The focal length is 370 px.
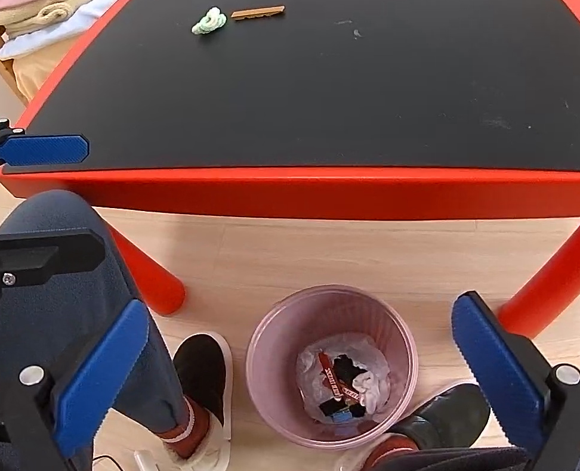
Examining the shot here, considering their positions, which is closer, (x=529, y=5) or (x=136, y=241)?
(x=529, y=5)

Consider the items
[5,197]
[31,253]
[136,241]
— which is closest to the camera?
[31,253]

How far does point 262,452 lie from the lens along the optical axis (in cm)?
55.3

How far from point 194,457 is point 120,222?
61.1cm

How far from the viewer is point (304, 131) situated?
24.3 centimetres

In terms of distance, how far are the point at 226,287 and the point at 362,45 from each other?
21.66 inches

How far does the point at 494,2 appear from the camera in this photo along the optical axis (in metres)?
0.28

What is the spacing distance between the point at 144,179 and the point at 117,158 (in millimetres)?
44

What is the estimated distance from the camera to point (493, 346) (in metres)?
0.08

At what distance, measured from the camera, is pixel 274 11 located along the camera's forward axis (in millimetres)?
333

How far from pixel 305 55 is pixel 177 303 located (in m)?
0.57

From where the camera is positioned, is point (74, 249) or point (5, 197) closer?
point (74, 249)

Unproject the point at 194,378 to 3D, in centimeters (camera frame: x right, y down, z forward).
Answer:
(-16.2, 24.8, 58.5)

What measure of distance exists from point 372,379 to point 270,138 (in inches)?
17.85

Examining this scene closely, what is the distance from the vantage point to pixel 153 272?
0.63m

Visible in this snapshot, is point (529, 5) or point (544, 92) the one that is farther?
point (529, 5)

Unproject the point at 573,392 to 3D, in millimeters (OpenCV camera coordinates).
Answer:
(62, 37, 58)

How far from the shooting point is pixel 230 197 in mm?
252

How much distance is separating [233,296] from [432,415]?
425 mm

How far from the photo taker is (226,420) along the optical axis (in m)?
0.57

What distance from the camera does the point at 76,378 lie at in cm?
7.3

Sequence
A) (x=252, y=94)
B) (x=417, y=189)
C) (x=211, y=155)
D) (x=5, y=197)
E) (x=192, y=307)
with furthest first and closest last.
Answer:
1. (x=5, y=197)
2. (x=192, y=307)
3. (x=252, y=94)
4. (x=211, y=155)
5. (x=417, y=189)

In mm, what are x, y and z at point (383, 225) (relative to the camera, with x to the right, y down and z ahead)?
(186, -19, 713)
